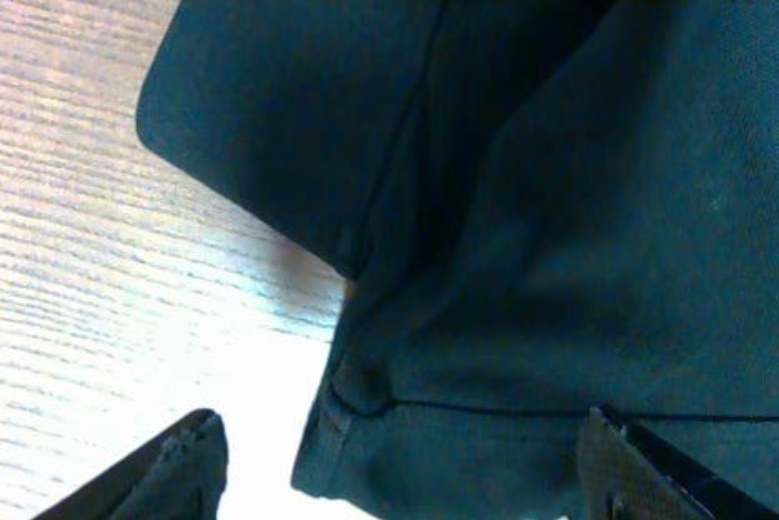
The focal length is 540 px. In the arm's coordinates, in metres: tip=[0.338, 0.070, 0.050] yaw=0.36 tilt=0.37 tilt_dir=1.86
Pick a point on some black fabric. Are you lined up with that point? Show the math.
Black fabric: pixel (586, 139)
Where the gripper would land: (395, 353)
Gap right in the picture ≈ 0.049 m
Gap up in the picture ≈ 0.057 m
Picture right, in the arm's axes = (cos(yaw), sin(yaw)) = (cos(0.36), sin(0.36)) = (0.936, 0.352)
Picture up, in the arm's axes = (-sin(yaw), cos(yaw)) = (-0.352, 0.936)
Move = gap right × picture right + gap up × picture up = 0.049 × (0.936, 0.352) + 0.057 × (-0.352, 0.936) = (0.026, 0.071) m
New position = tip + move = (0.338, 0.070) + (0.026, 0.071) = (0.364, 0.141) m
Length of the move = √(0.026² + 0.071²) = 0.076 m
Lined up (within 0.02 m)? 0.076 ≥ 0.02, so no
